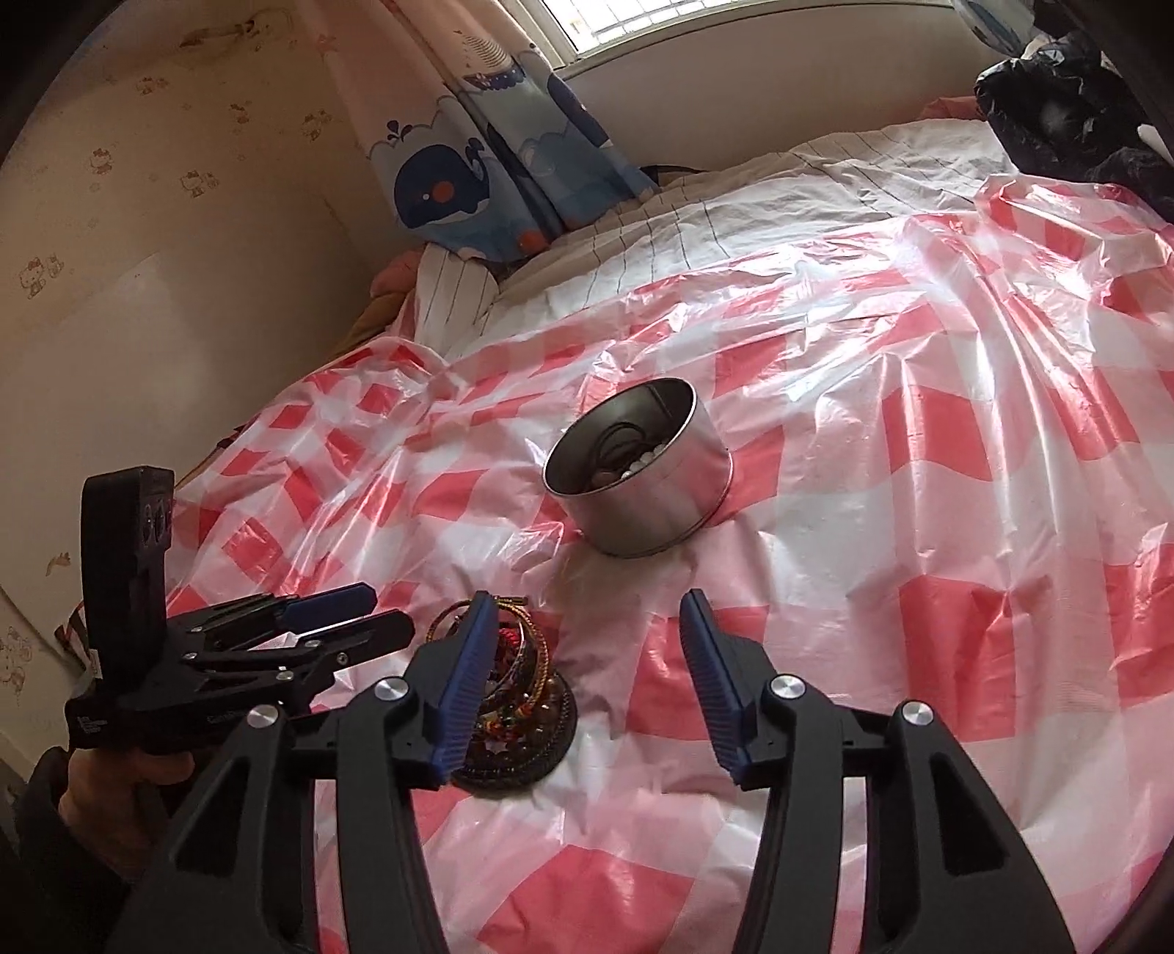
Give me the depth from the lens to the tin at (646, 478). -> It's roughly 20.9 cm from the lens.
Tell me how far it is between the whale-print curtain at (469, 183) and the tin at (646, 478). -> It's about 97.8 cm.
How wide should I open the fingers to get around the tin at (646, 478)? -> My estimate is 8.8 cm.
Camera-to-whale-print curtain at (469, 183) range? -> Somewhere near 82.9 cm.
